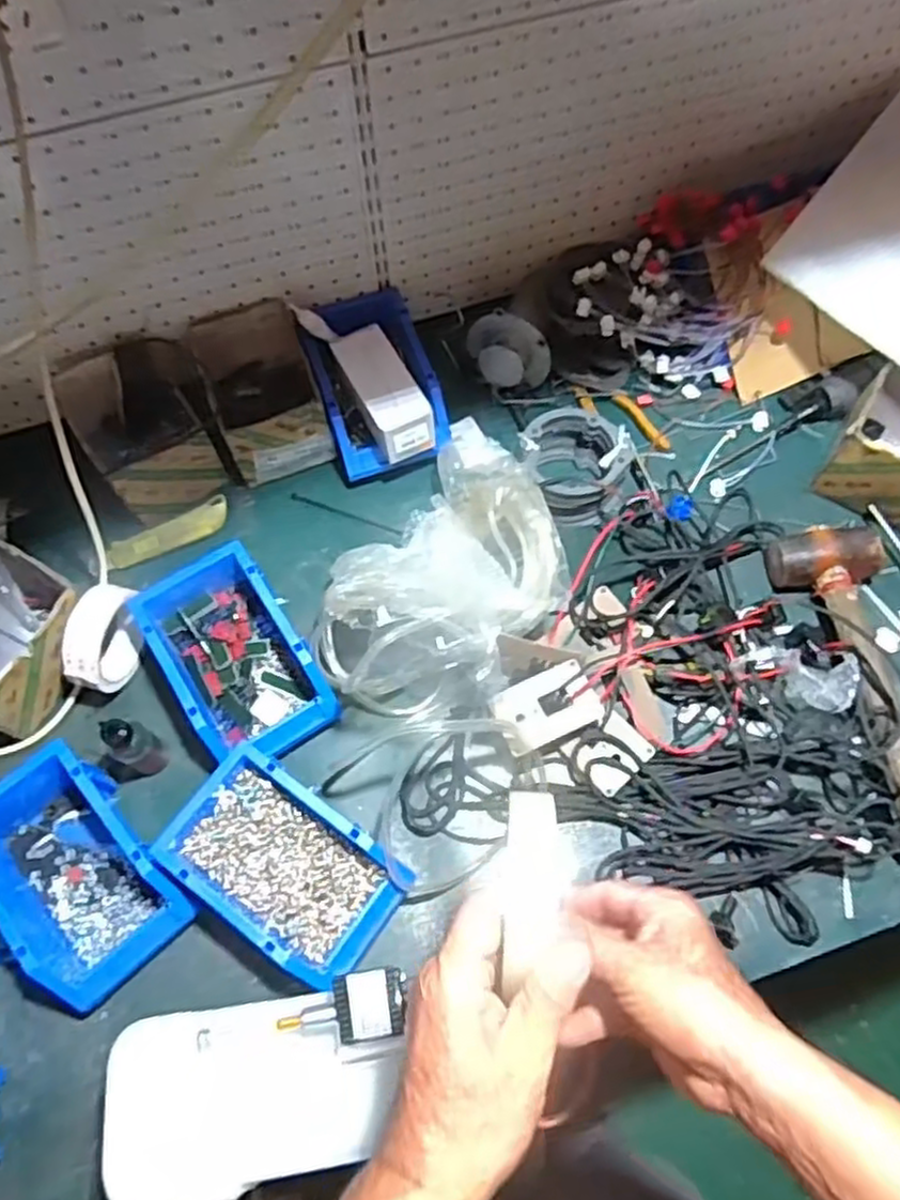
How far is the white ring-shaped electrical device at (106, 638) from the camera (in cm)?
72.3
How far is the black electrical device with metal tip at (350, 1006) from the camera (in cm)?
53.9
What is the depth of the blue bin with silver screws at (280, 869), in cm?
65.6
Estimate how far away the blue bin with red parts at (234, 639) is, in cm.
72.6
